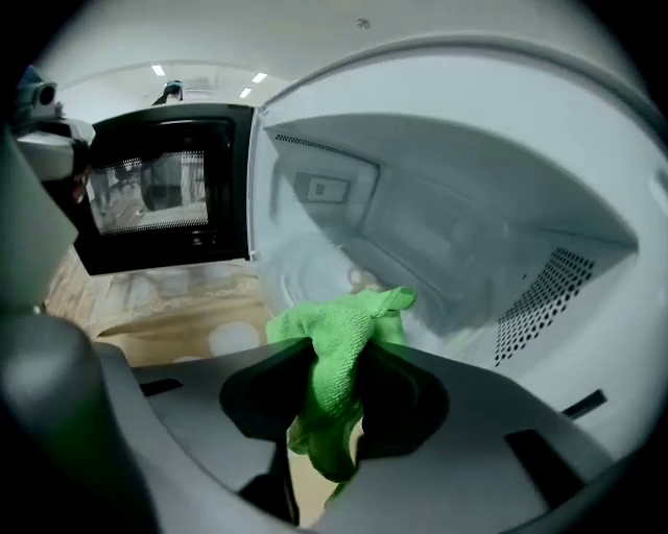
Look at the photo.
Checking: how far is pixel [280, 203] from my camera right now?

25.3 centimetres

What is the depth value of pixel [275, 246]?

27.3 centimetres

Work out which of pixel [268, 173] and pixel [324, 229] is closer to the camera.

pixel [268, 173]

Is it more than 20 centimetres from the camera to pixel [293, 231]?

yes

